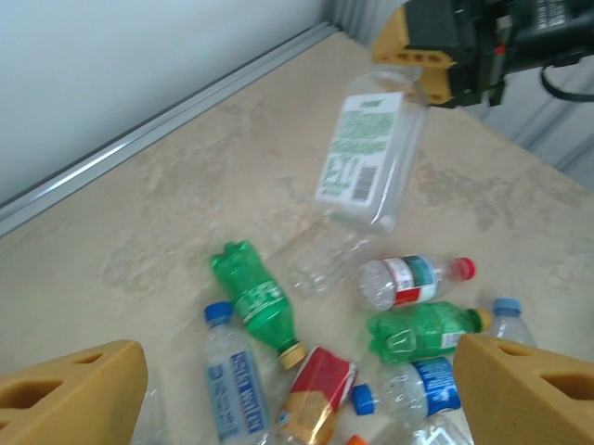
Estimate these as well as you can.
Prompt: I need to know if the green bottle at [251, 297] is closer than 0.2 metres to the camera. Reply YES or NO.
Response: NO.

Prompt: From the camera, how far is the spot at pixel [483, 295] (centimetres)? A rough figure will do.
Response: 50

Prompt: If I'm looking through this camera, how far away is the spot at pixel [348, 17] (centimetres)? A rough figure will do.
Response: 81

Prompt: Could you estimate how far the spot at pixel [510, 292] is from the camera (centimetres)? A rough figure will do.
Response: 51

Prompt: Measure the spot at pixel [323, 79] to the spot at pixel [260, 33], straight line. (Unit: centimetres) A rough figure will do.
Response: 17

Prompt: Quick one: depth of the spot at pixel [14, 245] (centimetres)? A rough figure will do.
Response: 47

